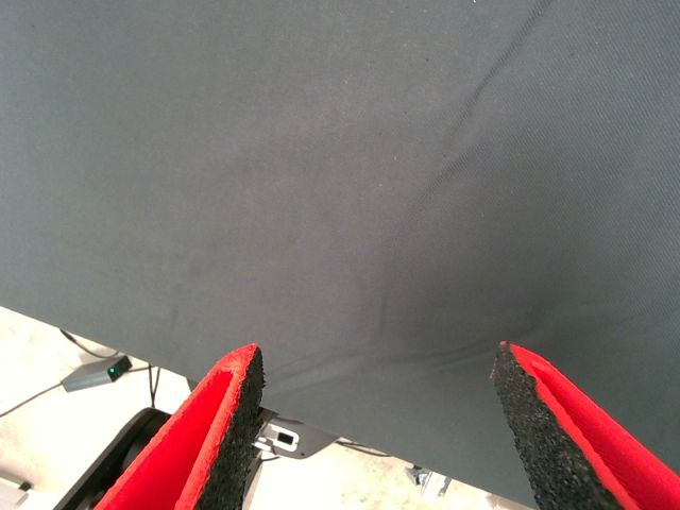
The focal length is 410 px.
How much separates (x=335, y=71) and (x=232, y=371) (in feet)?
0.51

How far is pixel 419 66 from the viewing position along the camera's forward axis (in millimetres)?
183

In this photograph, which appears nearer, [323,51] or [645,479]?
[645,479]

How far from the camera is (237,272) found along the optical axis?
0.23m

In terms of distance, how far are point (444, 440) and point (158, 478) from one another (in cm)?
21.1

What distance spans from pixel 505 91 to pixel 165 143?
172 millimetres

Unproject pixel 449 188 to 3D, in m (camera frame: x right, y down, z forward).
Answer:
(0.051, -0.036, 0.197)

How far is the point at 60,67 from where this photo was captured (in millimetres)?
217

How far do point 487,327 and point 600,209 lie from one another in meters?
0.08

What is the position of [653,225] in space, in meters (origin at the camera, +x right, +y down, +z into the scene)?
(0.142, -0.017, 0.185)

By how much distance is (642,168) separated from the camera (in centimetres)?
17.9

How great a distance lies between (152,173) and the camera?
22.4 centimetres

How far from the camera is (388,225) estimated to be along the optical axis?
8.22 inches

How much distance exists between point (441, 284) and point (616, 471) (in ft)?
0.49

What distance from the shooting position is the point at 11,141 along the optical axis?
237mm

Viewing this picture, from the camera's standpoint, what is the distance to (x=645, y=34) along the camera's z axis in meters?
0.16

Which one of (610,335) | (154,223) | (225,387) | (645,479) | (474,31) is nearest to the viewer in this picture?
(645,479)

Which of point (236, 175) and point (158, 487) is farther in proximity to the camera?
point (236, 175)

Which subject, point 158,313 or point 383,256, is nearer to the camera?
point 383,256

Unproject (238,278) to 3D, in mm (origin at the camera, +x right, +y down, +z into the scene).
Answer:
(-60, 9, 234)

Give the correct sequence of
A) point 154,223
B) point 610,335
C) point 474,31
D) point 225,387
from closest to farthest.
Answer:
point 225,387
point 474,31
point 610,335
point 154,223

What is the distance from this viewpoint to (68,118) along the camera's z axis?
225mm

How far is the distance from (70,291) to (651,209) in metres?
0.33
